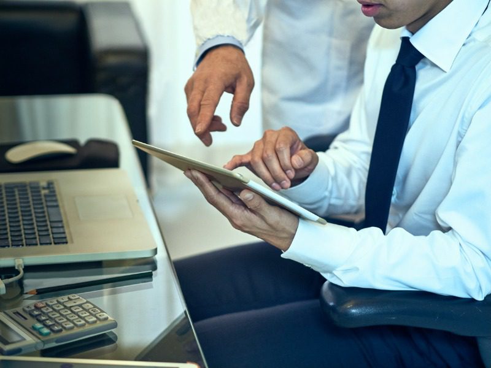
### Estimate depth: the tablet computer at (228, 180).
48 in from the camera.

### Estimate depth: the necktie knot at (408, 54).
56 in from the camera.

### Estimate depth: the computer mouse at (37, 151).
61 in from the camera.

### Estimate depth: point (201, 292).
59 in from the camera.

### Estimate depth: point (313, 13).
70 in from the camera.

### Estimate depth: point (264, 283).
60 in from the camera.

